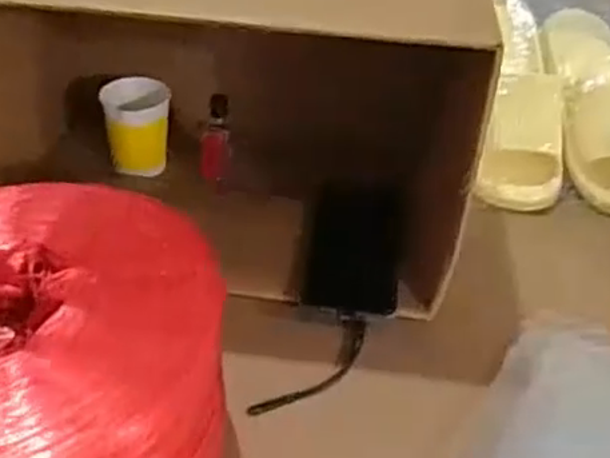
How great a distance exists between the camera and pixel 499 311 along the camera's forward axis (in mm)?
733

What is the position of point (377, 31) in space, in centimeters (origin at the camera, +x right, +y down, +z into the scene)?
(5.2, -14.4, 60.7)

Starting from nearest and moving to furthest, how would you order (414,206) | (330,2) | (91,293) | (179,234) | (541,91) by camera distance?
(91,293) < (179,234) < (330,2) < (414,206) < (541,91)

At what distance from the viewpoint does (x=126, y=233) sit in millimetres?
568

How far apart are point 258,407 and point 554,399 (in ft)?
0.71

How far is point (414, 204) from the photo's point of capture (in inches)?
28.10

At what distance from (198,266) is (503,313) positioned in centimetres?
30.1

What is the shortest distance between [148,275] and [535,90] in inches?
18.57

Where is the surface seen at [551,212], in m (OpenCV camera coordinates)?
(0.243, -0.017, 0.849)

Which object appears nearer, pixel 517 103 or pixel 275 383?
pixel 275 383

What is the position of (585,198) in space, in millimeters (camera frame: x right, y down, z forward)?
(281, -32, 866)

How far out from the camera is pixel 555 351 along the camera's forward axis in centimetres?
67.4

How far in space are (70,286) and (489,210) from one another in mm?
479

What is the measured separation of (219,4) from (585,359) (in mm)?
390

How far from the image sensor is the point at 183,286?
1.734ft

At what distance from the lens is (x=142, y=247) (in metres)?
0.56

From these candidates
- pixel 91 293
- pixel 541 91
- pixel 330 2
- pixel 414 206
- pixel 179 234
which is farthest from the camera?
pixel 541 91

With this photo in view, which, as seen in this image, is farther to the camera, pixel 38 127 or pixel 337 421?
pixel 38 127

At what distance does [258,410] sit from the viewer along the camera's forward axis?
2.020 ft

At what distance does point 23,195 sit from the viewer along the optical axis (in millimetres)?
597

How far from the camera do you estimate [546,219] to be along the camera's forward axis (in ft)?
2.74

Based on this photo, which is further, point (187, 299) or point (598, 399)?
point (598, 399)

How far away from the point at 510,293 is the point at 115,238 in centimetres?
36.1
